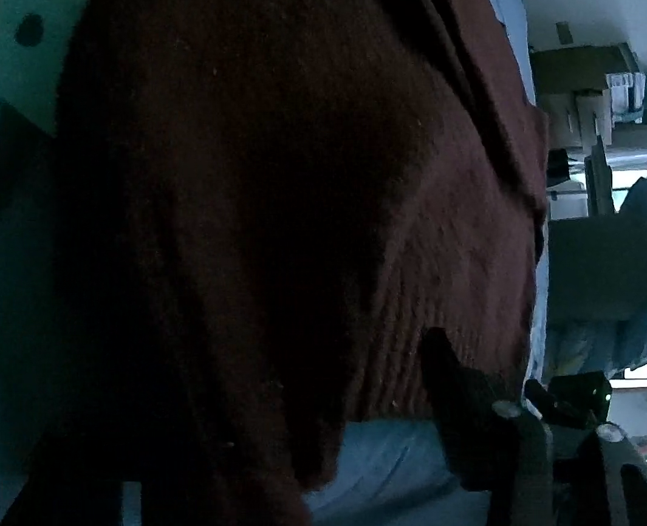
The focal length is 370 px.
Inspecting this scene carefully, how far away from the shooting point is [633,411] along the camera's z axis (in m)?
1.99

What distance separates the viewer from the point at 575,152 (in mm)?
1820

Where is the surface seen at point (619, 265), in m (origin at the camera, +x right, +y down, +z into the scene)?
(1.005, 0.025, 1.005)

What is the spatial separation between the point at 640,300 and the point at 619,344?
0.546 ft

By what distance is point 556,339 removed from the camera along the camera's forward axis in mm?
1103

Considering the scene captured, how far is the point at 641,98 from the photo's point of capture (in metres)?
1.42

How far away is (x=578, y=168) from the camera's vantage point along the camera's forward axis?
1.79 m

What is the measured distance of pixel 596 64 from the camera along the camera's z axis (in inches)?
57.89

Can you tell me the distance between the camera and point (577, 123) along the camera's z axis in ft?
5.49

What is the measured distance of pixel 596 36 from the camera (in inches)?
56.77

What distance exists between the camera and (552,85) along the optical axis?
1618 millimetres

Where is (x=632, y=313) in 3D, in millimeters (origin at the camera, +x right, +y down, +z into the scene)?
(998, 182, 926)

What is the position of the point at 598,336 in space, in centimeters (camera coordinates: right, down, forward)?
(91.9, 26.4, 101.8)
